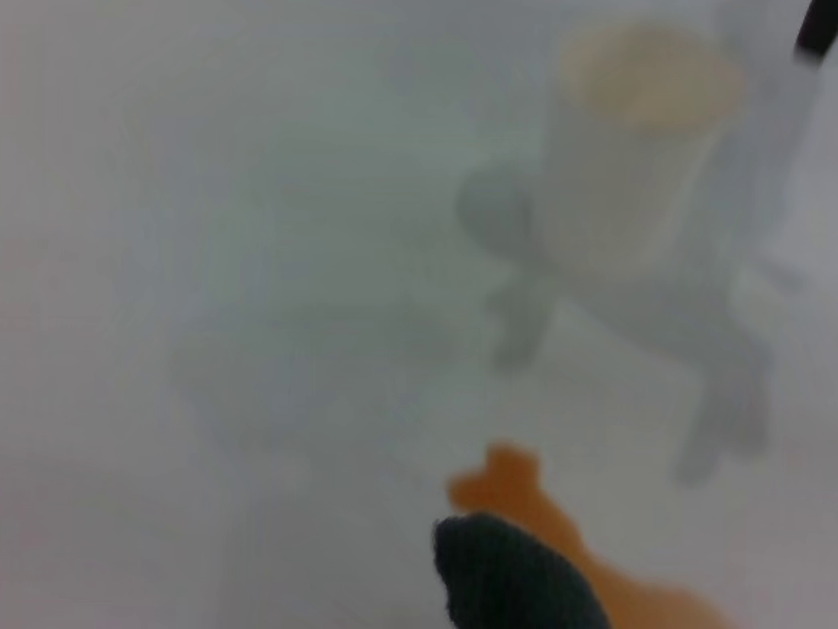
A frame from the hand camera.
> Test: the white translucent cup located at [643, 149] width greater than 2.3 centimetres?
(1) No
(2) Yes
(2)
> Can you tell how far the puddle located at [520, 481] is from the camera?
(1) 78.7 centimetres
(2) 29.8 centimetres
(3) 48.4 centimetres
(2)
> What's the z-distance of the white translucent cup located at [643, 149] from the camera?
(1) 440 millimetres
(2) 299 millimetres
(2)
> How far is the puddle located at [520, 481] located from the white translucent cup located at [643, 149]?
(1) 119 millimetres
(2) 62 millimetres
(1)
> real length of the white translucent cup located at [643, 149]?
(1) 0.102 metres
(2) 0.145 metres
(1)
